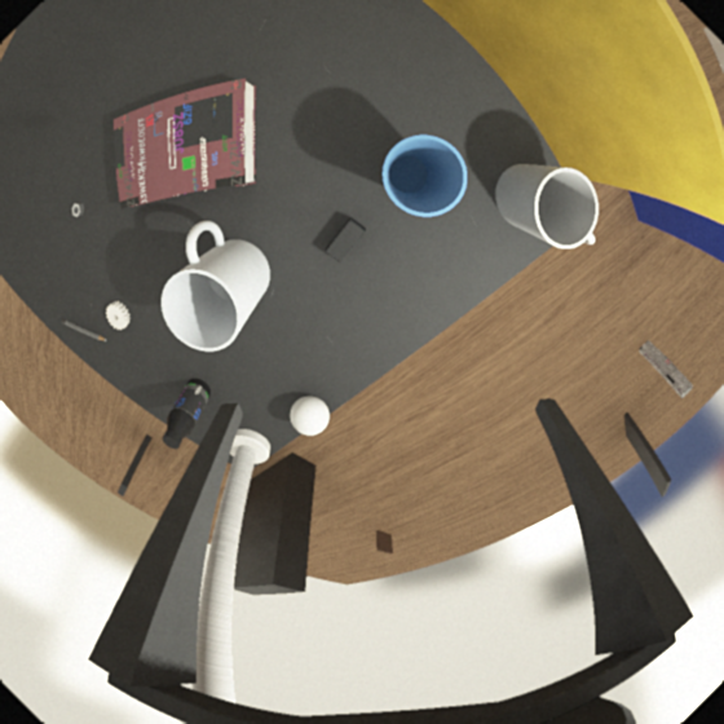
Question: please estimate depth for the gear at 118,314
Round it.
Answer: It's about 37 cm away.

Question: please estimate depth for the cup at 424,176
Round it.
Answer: It's about 29 cm away.

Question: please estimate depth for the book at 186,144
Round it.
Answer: It's about 22 cm away.

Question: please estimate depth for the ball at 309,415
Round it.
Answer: It's about 44 cm away.

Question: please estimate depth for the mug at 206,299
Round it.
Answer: It's about 34 cm away.

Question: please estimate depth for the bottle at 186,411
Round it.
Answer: It's about 40 cm away.

